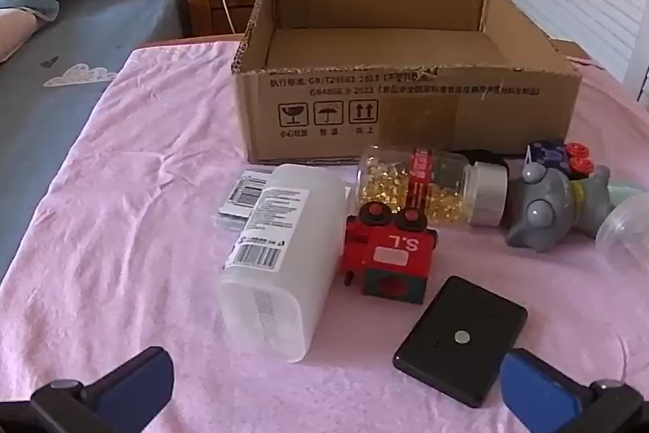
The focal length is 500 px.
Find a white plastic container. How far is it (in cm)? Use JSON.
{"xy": [282, 265], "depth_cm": 21.5}
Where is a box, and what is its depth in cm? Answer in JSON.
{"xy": [439, 89], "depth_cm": 32.6}
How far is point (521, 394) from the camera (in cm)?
12.4
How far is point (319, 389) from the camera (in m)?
0.237
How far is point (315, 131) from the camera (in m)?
0.345
